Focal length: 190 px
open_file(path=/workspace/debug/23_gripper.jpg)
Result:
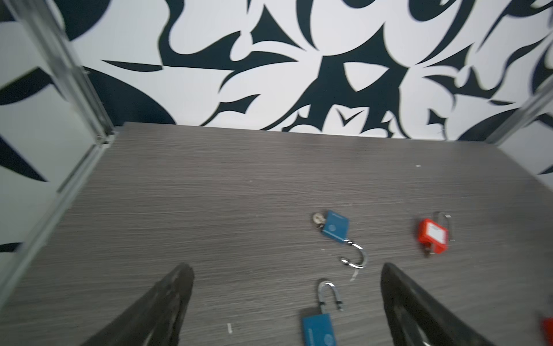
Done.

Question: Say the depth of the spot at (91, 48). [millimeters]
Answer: 363

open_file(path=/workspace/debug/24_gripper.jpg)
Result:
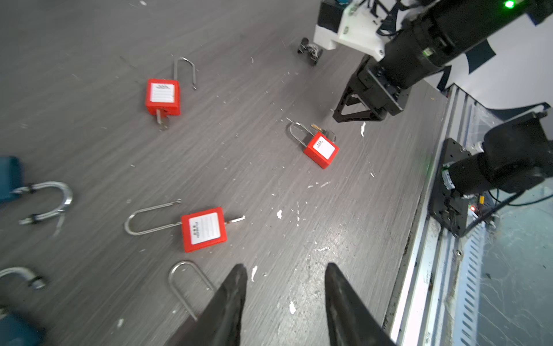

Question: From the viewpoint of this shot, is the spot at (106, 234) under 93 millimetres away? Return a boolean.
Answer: false

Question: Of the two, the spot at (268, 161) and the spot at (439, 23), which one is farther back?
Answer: spot at (268, 161)

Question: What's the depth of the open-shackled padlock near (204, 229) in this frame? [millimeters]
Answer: 221

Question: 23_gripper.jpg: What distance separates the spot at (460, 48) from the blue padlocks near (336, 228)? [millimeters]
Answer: 521

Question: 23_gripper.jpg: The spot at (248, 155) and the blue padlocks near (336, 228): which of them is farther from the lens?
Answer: spot at (248, 155)

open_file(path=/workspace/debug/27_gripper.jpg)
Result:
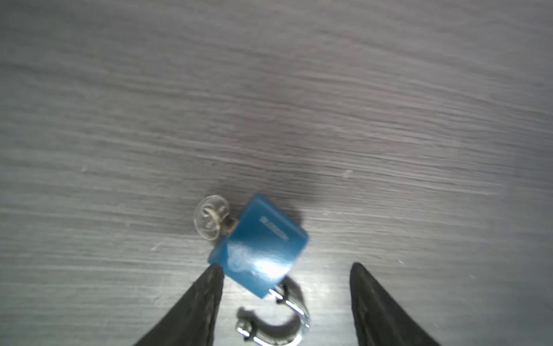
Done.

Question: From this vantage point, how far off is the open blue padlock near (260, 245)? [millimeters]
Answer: 104

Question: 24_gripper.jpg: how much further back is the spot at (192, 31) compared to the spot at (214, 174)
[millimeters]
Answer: 85

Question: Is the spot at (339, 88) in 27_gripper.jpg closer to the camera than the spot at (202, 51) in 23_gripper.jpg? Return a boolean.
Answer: true

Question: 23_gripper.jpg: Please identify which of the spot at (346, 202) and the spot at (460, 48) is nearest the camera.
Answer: spot at (346, 202)

